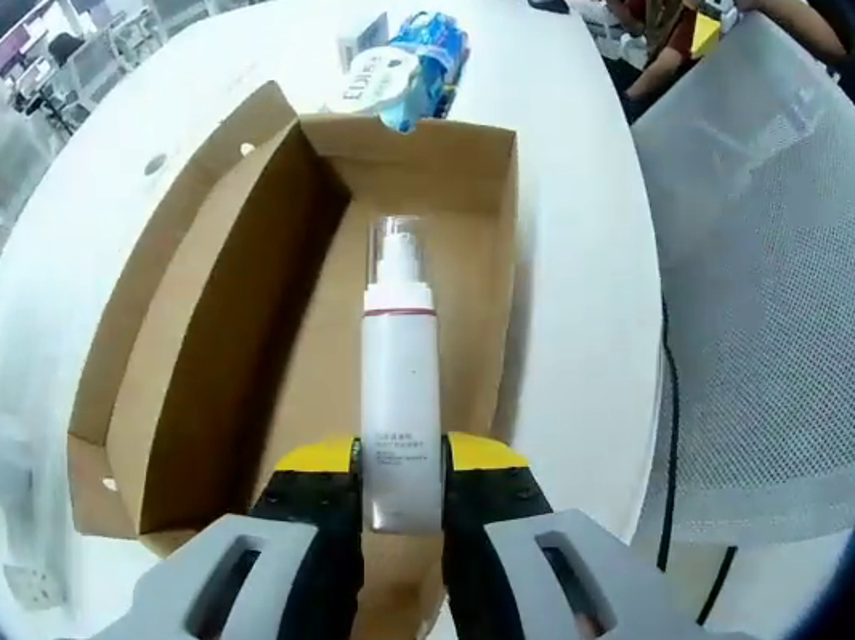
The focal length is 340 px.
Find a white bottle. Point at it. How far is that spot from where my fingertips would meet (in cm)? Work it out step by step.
Where the fingertips would meet: pixel (385, 420), depth ≈ 12.4 cm
White bottle: pixel (403, 491), depth ≈ 9.8 cm
Ahead = object depth - fingertip depth = 9.8 - 12.4 = -2.6 cm
Right of the fingertips ≈ 0.6 cm
Down from the fingertips ≈ 1.6 cm
Total distance = sqrt(ahead^2 + right^2 + down^2) = sqrt((-2.6)^2 + 0.6^2 + 1.6^2) = 3.1 cm
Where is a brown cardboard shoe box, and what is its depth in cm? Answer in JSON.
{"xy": [222, 366], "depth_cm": 18.2}
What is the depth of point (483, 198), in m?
0.245
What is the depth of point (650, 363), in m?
0.205
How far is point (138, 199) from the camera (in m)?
0.338
